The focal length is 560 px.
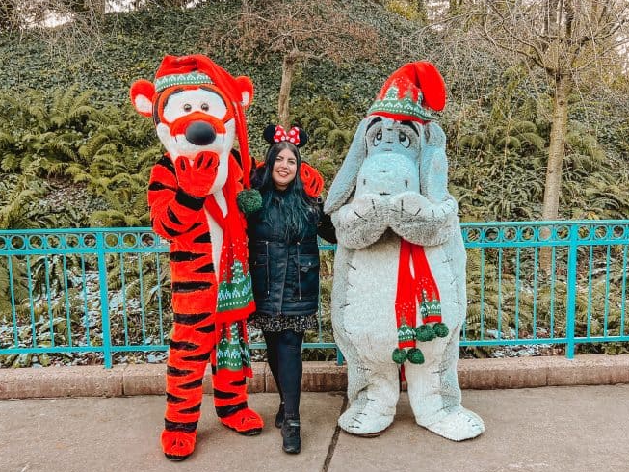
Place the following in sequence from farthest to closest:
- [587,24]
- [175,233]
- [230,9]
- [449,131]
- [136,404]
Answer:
[230,9] → [449,131] → [587,24] → [136,404] → [175,233]

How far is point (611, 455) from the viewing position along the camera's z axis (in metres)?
3.20

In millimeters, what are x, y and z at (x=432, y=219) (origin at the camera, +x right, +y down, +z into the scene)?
(652, -93, 3077)

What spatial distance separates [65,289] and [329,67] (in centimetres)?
1075

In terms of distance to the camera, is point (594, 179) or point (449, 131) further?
point (449, 131)

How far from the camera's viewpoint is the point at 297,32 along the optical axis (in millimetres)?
9989

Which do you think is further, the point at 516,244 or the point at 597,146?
the point at 597,146

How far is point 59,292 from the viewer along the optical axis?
6705 mm

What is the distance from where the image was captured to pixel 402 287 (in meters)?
3.21

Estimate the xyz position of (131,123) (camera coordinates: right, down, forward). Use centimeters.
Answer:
(-358, -219, 1090)

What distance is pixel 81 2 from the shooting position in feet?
35.5

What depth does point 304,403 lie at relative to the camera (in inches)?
157

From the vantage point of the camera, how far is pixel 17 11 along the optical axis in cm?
664

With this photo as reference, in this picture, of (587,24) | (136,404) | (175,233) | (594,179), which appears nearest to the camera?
(175,233)

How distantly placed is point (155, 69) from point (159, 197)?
40.0 ft

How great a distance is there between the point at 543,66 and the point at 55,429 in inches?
244

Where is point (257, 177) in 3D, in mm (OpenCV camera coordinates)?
(-347, -356, 3410)

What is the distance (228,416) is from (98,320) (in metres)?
2.68

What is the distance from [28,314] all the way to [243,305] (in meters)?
3.67

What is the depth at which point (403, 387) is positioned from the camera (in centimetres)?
416

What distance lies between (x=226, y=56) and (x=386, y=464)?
502 inches

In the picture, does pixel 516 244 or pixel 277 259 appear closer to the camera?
pixel 277 259

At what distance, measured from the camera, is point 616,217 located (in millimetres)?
8503
